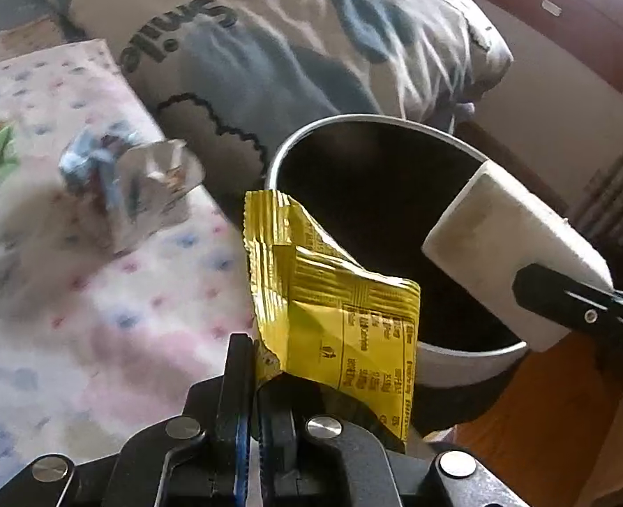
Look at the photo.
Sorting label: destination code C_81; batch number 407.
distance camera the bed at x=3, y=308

About 16.0 centimeters

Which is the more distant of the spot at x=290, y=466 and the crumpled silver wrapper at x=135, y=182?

The crumpled silver wrapper at x=135, y=182

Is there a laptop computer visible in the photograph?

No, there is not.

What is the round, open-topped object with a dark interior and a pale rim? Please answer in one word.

Bin

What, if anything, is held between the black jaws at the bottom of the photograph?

The jaws are holding a yellow wrapper with dark printed text.

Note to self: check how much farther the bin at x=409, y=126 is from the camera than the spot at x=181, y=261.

About 11.2 centimeters

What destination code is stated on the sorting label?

C_81

